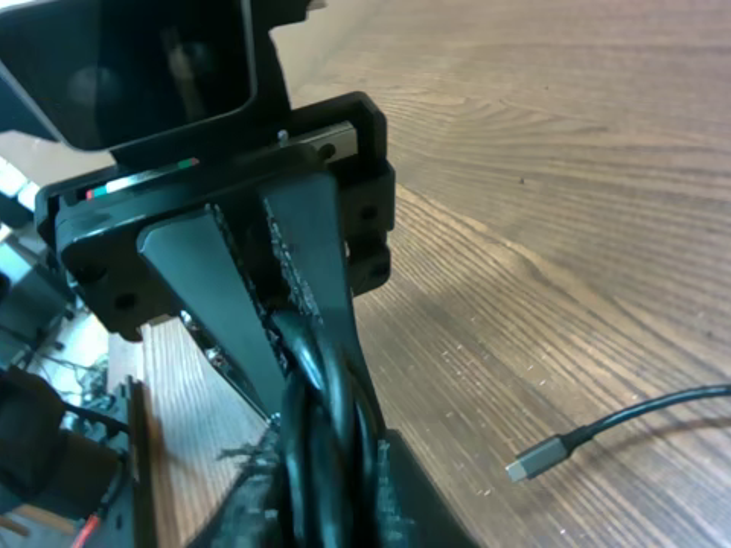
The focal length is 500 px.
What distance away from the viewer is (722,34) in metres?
0.383

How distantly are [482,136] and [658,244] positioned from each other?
22.0cm

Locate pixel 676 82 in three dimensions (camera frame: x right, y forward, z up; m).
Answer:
(0.236, 0.379, 0.145)

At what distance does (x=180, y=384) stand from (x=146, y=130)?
0.466m

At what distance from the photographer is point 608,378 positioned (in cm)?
27.3

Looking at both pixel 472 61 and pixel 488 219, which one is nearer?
pixel 488 219

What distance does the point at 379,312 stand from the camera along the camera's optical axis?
1.343 ft

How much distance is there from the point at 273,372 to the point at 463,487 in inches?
8.34

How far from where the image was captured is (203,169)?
0.129 metres

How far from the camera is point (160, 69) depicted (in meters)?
0.094

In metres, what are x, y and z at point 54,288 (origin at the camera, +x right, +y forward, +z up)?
(-1.972, 3.049, -0.092)

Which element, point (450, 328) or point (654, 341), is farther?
point (450, 328)

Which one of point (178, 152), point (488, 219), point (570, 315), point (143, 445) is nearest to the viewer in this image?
point (178, 152)

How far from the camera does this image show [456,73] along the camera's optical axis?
1.946ft

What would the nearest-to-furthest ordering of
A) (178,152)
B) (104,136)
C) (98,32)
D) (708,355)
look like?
1. (98,32)
2. (104,136)
3. (178,152)
4. (708,355)

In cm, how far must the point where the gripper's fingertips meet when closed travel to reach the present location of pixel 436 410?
23.8

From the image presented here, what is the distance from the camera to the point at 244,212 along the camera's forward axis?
0.128m

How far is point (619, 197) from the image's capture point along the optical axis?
13.52 inches

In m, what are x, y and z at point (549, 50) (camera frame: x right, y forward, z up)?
(0.187, 0.507, 0.228)

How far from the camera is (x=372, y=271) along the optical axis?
0.181 metres

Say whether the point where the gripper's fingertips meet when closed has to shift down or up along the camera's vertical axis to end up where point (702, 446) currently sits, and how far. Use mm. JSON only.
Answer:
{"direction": "down", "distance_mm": 45}

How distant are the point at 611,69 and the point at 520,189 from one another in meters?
0.143

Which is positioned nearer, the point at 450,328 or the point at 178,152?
the point at 178,152

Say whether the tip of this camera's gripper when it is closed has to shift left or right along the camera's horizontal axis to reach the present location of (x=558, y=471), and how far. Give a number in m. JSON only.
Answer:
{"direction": "right", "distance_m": 0.103}

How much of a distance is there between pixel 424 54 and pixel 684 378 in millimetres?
565

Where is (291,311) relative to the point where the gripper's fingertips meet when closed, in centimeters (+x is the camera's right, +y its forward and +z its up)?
(-1.4, 2.0, 2.6)

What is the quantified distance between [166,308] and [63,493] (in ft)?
1.117
